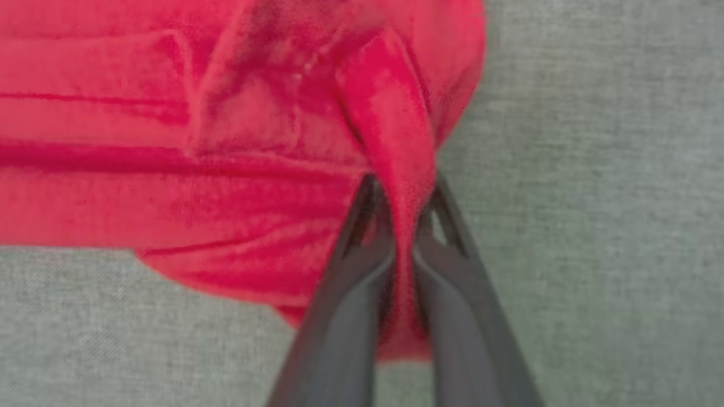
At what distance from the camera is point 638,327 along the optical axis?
122mm

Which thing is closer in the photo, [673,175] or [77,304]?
[673,175]

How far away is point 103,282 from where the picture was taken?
137 mm

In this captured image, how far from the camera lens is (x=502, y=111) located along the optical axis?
0.12 m

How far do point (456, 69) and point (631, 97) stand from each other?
4.3 centimetres

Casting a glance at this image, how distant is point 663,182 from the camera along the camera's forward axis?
0.12 metres

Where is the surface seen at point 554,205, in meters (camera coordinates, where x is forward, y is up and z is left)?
(0.119, 0.000, -0.046)

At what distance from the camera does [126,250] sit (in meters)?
0.14

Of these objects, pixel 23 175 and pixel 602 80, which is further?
pixel 23 175

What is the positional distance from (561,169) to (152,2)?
0.356 ft

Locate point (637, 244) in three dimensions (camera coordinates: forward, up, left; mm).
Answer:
(118, -10, -66)

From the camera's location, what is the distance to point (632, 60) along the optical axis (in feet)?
0.37

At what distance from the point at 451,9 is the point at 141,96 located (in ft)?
0.26

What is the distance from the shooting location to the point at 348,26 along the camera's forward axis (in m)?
0.11

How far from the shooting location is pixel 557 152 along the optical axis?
118 millimetres

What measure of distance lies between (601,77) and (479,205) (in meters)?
0.04

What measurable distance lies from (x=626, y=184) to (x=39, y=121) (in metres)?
0.14

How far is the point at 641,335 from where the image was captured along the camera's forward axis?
122mm

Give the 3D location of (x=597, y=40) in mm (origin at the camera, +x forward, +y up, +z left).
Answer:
(114, 39, -56)

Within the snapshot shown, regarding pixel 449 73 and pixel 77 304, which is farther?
pixel 77 304

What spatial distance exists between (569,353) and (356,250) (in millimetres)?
72
